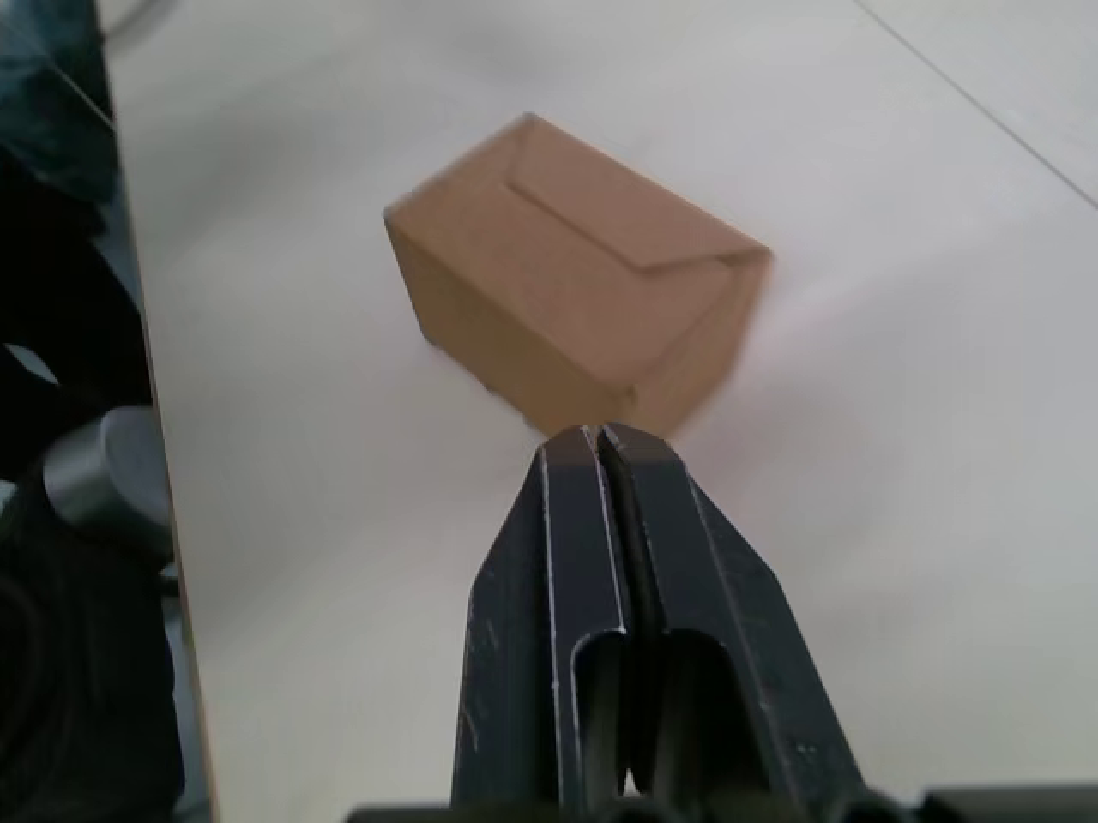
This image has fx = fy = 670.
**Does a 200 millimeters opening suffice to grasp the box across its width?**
yes

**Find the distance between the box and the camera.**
about 197 millimeters

